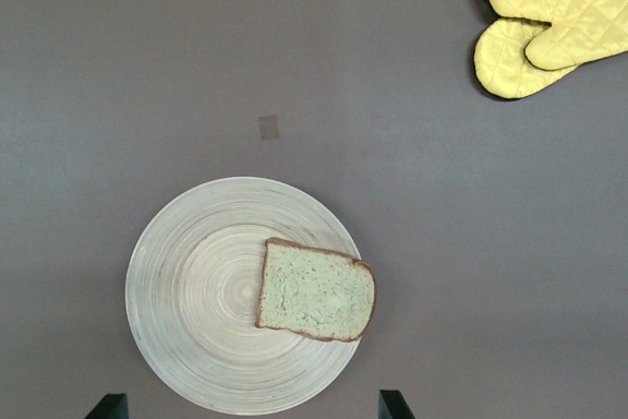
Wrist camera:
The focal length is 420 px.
Horizontally, relative to the plate at (195,265), is the bread left or right in the picture?
=> Right
Is the bread too wide for fingers limited to a 6 cm opening?
=> Yes
